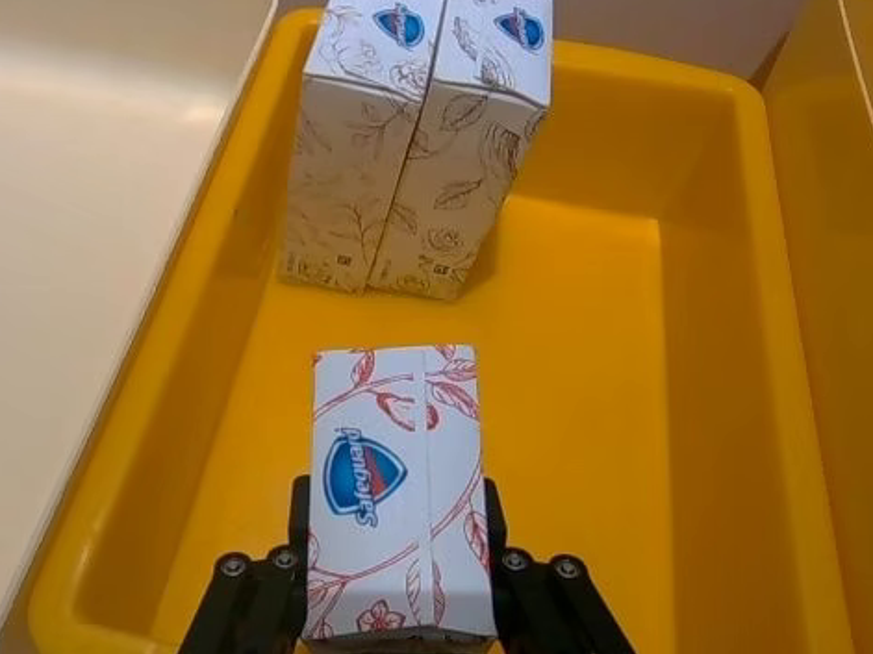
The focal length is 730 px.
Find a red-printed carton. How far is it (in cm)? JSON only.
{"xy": [397, 441], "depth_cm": 14.7}
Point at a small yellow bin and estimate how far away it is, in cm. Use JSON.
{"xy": [597, 378], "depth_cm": 27.6}
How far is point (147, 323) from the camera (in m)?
0.193
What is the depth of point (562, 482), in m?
0.253
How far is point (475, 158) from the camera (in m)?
0.225
